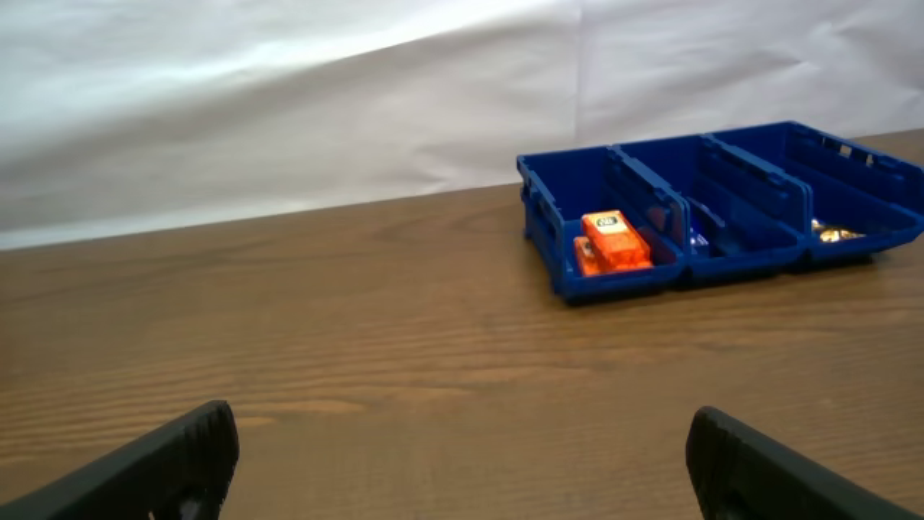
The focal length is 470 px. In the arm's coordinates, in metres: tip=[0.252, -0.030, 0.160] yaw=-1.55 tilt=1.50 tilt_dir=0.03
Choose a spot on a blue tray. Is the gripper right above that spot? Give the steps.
Blue tray: pixel (739, 185)
Spot straight below the gripper: below the picture
Error right in the picture ≈ 0.232 m
Error up in the picture ≈ 0.353 m
Picture right, in the arm's axes = (cos(yaw), sin(yaw)) = (cos(-1.55), sin(-1.55)) = (0.021, -1.000)
Picture up, in the arm's axes = (-sin(yaw), cos(yaw)) = (1.000, 0.021)
Move = error right * picture right + error up * picture up = 0.232 * (0.021, -1.000) + 0.353 * (1.000, 0.021) = (0.358, -0.225) m
Target = tip + move = (0.252, -0.030) + (0.358, -0.225) = (0.610, -0.255) m
Distance to move = sqrt(0.358^2 + (-0.225)^2) = 0.423 m
Lined up (within 0.02 m)? 0.423 >= 0.02, so no
